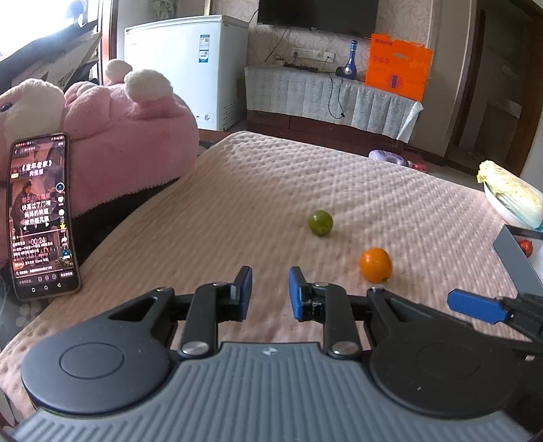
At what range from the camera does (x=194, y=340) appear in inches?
2.45

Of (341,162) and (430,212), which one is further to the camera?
(341,162)

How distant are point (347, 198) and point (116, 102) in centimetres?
33.5

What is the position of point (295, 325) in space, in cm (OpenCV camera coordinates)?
(1.9, 8.8, 18.5)

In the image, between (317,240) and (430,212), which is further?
(430,212)

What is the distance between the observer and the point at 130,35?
1.279 meters

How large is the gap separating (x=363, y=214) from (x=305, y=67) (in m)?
1.835

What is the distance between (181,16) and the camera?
1678 millimetres

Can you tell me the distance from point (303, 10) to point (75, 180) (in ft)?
6.633

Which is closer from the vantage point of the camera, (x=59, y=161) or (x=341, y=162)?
(x=59, y=161)

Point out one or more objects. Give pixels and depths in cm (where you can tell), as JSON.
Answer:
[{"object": "phone", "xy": [41, 214]}, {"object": "green lime", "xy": [320, 222], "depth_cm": 26.8}, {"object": "pink plush toy", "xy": [129, 136], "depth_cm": 23.7}]

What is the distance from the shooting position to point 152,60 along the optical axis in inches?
54.84

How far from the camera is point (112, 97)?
0.256 metres

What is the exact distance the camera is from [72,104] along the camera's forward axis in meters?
0.220

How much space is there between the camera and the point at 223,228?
0.877ft

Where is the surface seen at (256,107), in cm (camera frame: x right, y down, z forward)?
(-11.1, -76.0, 171.5)

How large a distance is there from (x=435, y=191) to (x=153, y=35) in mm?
1841

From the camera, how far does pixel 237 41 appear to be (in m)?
1.503
